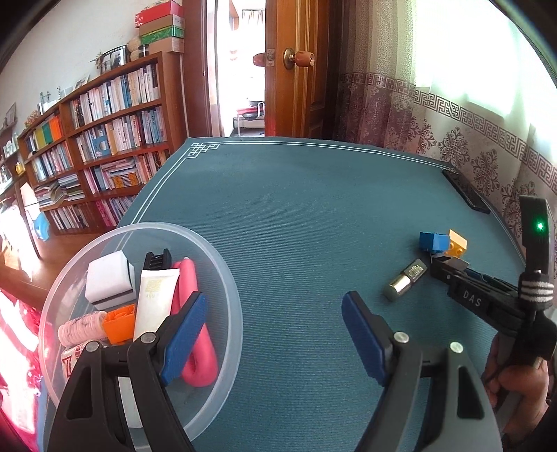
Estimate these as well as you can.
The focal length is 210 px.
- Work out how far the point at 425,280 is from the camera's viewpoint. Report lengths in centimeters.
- 19.3 cm.
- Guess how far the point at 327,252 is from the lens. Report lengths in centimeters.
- 22.3 cm.
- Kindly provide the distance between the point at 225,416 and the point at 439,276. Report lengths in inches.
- 9.4 in.
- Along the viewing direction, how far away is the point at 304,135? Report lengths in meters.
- 0.745 m.
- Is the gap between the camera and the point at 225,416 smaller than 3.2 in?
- No.
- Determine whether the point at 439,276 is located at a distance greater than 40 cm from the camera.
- No.
